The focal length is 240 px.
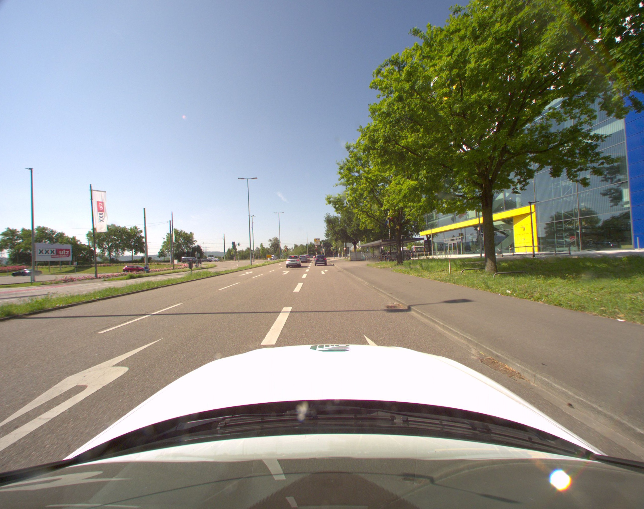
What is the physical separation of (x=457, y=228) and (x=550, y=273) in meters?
33.2

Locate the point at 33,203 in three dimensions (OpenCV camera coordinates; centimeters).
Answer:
(-3511, -591, 2887)

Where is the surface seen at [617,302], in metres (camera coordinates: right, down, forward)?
(5.80, 0.97, 4.80)

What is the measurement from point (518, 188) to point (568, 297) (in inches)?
504

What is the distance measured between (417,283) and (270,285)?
23.3ft

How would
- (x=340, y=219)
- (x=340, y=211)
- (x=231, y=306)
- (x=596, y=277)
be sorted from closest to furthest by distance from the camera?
(x=231, y=306)
(x=596, y=277)
(x=340, y=211)
(x=340, y=219)

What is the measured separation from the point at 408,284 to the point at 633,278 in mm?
6480

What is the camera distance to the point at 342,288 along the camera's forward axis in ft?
35.5

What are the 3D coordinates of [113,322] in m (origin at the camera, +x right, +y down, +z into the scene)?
(-5.13, 1.66, 5.79)

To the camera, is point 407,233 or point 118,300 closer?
point 118,300

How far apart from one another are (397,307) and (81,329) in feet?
25.0

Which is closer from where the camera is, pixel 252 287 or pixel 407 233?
pixel 252 287

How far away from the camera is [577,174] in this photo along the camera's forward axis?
10.3m

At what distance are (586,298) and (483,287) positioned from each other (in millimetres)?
2979

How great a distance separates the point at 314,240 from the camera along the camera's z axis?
2839 inches

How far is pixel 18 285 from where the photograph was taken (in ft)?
81.8

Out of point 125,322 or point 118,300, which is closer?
point 125,322

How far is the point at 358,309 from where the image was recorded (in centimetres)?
678

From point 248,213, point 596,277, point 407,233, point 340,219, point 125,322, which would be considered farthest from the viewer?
point 407,233

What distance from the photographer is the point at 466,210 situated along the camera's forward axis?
1220 cm

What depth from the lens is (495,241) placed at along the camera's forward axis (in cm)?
1108

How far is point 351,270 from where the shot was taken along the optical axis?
69.8 feet

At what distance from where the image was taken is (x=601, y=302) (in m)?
5.04
